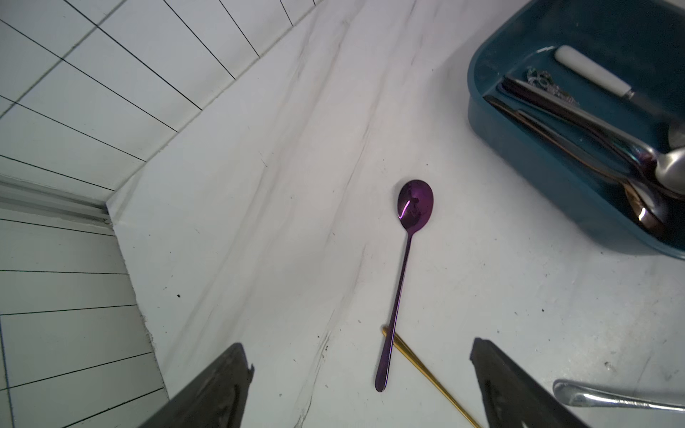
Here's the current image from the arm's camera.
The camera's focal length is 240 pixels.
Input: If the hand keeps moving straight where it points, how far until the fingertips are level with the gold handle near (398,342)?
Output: 10.4 cm or so.
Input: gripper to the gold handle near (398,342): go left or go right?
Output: Right, as far as I can tell.
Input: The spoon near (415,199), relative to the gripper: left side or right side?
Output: My answer: right.
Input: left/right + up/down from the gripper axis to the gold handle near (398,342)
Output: It's 4.7 cm to the right and 13.6 cm down.
